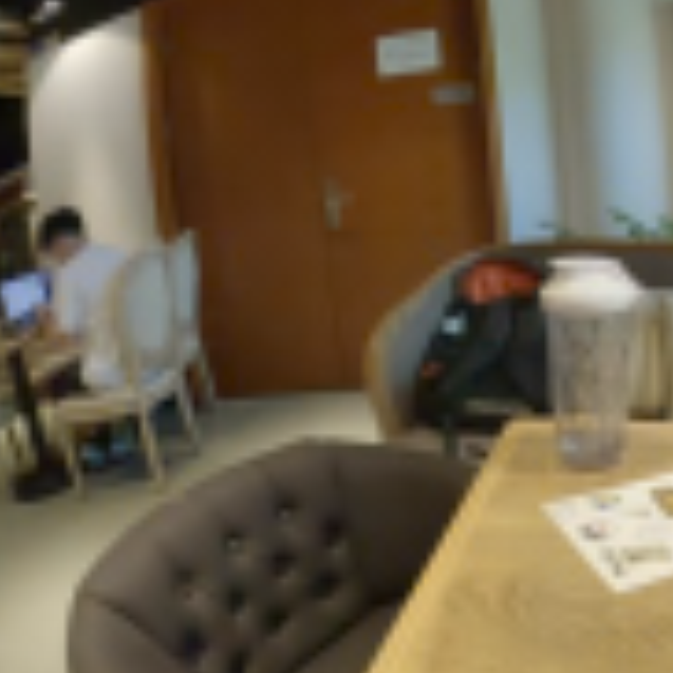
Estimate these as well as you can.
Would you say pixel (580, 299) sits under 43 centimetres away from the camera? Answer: no
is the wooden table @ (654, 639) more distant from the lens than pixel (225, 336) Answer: no
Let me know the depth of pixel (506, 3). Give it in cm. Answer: 289.9
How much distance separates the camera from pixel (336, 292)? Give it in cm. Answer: 352.8
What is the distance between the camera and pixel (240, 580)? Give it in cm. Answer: 79.7
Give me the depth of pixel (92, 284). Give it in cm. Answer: 259.5
